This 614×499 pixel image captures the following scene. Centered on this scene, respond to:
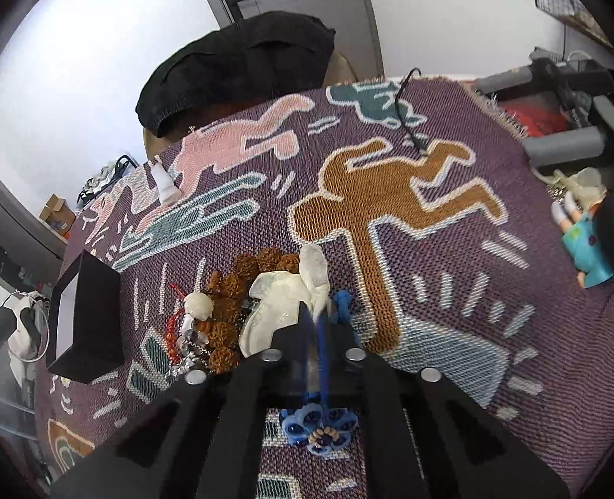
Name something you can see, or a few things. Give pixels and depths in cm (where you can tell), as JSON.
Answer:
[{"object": "red cord", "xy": [172, 329]}, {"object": "white pouch", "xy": [281, 297], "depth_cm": 13.8}, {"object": "box", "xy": [96, 309]}, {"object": "doll", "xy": [582, 237]}]

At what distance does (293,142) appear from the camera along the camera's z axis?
0.259 meters

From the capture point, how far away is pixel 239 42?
0.368 metres

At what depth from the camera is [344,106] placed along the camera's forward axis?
0.866 feet

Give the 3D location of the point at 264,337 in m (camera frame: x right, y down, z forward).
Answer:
(-0.024, 0.049, 0.128)

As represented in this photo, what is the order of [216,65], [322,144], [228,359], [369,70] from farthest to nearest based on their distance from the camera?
[369,70] → [216,65] → [322,144] → [228,359]

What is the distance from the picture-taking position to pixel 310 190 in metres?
0.208

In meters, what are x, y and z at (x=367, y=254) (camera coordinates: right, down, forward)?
(0.041, 0.004, 0.162)

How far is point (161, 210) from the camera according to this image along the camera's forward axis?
0.268 metres

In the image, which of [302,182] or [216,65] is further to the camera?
[216,65]

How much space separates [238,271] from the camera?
16.4cm

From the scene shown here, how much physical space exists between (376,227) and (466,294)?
0.079 m

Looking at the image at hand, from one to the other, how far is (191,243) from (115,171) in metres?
1.761

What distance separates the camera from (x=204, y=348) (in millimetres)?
138

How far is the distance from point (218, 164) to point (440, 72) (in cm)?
107.0

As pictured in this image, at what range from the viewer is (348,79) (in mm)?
420

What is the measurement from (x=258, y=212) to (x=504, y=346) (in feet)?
0.710
